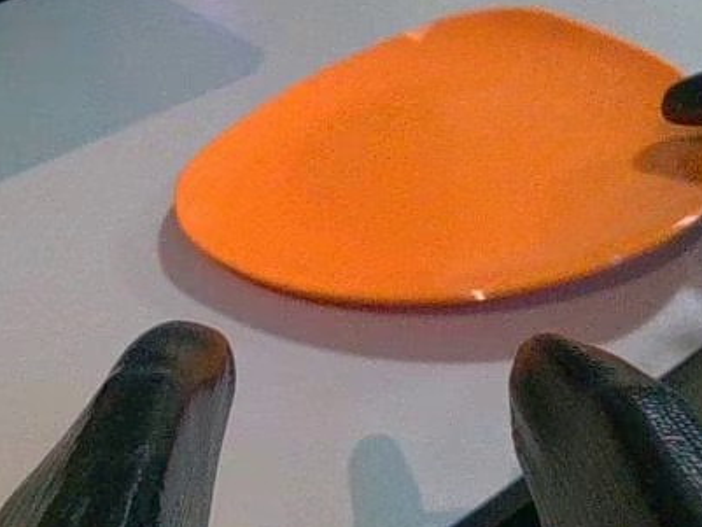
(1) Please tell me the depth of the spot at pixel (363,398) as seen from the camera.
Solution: About 23.0 centimeters.
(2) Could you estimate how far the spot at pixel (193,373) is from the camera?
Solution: About 8.3 centimeters.
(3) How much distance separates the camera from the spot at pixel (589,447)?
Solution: About 7.6 centimeters.
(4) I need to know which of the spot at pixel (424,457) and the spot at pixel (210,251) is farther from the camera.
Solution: The spot at pixel (210,251).
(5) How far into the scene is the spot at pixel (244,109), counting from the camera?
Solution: About 41.6 centimeters.
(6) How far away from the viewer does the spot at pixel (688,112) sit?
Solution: About 28.4 centimeters.
